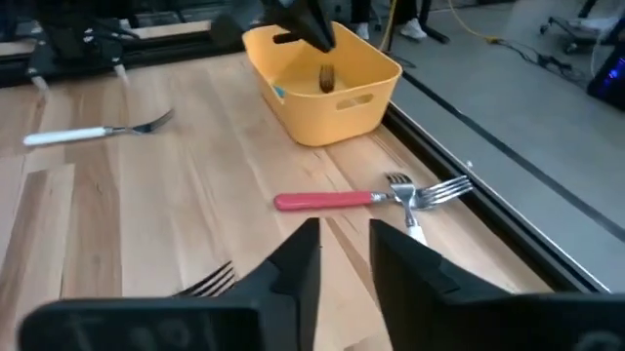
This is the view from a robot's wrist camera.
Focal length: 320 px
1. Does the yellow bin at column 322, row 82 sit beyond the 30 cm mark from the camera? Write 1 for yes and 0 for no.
1
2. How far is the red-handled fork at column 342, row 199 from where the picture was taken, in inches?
about 12.4 in
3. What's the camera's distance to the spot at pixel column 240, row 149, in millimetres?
about 377 mm
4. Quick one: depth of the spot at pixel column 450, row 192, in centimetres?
about 31.6 cm
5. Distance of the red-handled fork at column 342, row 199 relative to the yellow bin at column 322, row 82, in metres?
about 0.240 m
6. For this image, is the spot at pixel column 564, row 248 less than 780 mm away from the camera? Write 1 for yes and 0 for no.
0
